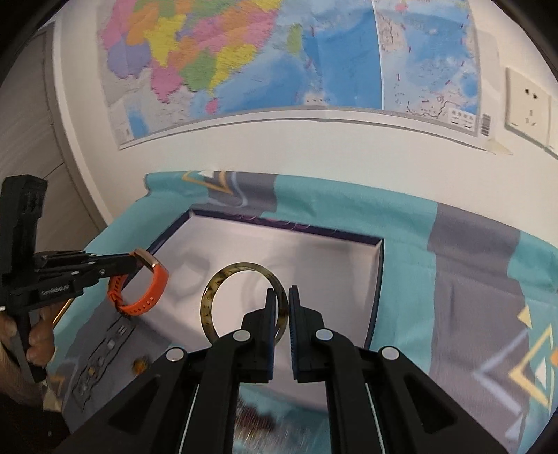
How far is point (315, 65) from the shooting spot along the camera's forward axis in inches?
7.98

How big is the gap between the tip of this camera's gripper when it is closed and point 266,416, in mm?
108

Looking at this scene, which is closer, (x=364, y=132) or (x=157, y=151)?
(x=364, y=132)

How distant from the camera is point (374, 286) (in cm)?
20.5

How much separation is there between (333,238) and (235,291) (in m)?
0.130

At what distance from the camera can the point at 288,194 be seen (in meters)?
0.337

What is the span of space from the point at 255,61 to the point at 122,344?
420mm

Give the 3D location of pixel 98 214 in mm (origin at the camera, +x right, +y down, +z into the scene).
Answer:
(-1207, -181, 1031)

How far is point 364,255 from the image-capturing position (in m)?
0.242

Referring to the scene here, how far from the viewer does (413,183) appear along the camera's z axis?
24.7 centimetres

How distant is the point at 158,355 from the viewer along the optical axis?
0.181m

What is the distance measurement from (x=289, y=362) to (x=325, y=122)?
0.947ft

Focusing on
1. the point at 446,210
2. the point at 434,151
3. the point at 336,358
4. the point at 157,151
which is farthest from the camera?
the point at 157,151

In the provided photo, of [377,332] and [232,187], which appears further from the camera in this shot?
[232,187]

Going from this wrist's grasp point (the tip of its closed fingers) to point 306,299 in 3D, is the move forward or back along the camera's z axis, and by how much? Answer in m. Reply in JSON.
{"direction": "forward", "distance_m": 0.086}

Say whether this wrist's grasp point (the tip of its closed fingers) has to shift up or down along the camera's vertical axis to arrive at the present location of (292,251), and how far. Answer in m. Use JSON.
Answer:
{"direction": "up", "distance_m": 0.024}

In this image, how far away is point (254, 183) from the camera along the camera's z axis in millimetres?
357

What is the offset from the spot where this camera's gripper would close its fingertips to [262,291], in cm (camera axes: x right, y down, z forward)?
(-2.1, 1.8, 10.1)

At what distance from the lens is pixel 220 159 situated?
1.261ft

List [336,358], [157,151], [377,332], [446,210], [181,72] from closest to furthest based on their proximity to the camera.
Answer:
[336,358], [377,332], [446,210], [181,72], [157,151]

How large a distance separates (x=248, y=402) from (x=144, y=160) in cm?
64.9

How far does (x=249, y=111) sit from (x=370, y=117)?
0.183m

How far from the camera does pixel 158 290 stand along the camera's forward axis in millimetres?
152

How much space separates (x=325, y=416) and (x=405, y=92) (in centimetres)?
34.3

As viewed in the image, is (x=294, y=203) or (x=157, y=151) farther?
(x=157, y=151)

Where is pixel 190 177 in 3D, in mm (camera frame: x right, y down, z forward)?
(-197, -141, 427)

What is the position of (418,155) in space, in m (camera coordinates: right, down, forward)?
(0.180, -0.113, 0.220)
